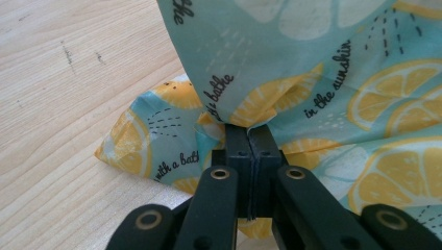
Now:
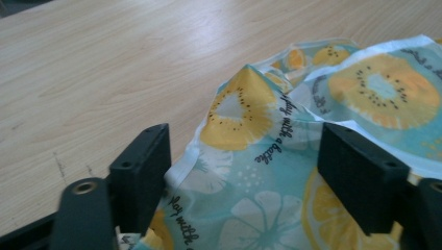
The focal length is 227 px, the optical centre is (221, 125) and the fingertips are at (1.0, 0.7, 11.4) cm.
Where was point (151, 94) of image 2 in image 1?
out of view
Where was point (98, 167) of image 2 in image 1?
[108, 54]
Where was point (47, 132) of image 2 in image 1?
[54, 22]
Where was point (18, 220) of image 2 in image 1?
[23, 102]
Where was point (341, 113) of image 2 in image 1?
out of view
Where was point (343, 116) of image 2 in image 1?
out of view
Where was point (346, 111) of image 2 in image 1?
out of view
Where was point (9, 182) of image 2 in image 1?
[15, 69]
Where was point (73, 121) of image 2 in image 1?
[82, 11]
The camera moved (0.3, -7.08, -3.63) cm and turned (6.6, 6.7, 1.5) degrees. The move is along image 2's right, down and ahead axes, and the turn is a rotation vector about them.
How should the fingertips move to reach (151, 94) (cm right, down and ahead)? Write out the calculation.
Same point in image 1: out of view, so can't triangulate
Estimated depth ≈ 24.8 cm
Right of the camera = (x - centre x) · depth / focal length = (151 - 221) · 24.8 / 227 = -7.6 cm
Down from the camera = (y - centre y) · depth / focal length = (94 - 125) · 24.8 / 227 = -3.4 cm
Offset = (right, down, depth) - fingertips = (-7.6, -3.4, 24.8) - (1.0, 0.7, 11.4) = (-8.6, -4.1, 13.4) cm
Is that point where the fingertips would close? no
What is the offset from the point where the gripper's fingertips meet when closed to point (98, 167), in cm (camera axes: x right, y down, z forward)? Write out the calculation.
Same point in image 1: (108, 54)
Lens distortion: small
Without the rotation = (108, 54) rotated by (-6.6, -6.7, -1.5) degrees = (75, 81)
Shift in y = 81 - 167 = -86 px
Pixels from centre = 81 - 125 = -44 px
Depth = (focal length · move down - pixels from centre · move ahead) / shift = (227 · (-7.08) - (-44) · (-3.63)) / (-86) = (-1607.16 - 159.72) / (-86) = -1766.88 / (-86) = 20.5 cm
Right of the camera = (x - centre x) · depth / focal length = (98 - 221) · 20.5 / 227 = -11.1 cm
Down from the camera = (y - centre y) · depth / focal length = (167 - 125) · 20.5 / 227 = 3.8 cm
Offset = (right, down, depth) - fingertips = (-11.1, 3.8, 20.5) - (1.0, 0.7, 11.4) = (-12.1, 3.1, 9.1) cm
Is that point where the fingertips would close? no
